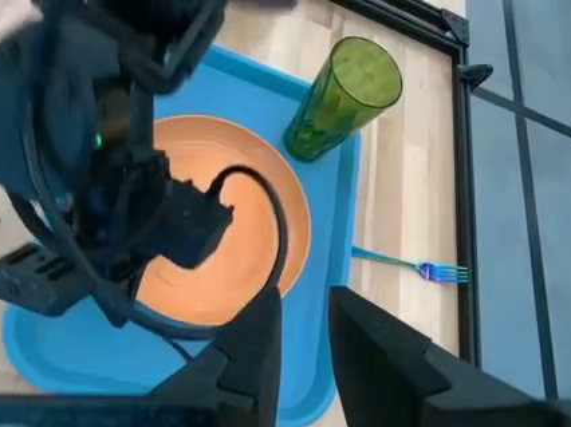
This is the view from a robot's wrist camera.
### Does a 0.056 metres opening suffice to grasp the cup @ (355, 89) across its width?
No.

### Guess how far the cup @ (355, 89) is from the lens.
Around 0.488 metres.

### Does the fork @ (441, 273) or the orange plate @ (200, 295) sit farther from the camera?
The fork.

